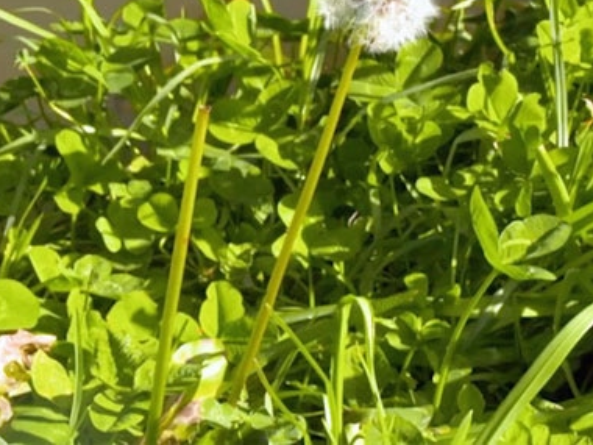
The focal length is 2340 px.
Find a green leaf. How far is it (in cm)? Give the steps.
Location: (500, 244)
Edge pixels: (472, 192), (540, 280)
Size in pixels = sqrt((540 - 472)^2 + (280 - 192)^2) = 111 px
Real size ≈ 3.8 cm
Distance = focal length * real size / size in pixels = 2340 * 3.8 / 111 = 80.1 cm
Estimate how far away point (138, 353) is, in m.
0.809
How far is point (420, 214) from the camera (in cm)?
89.9
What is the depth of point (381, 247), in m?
0.896
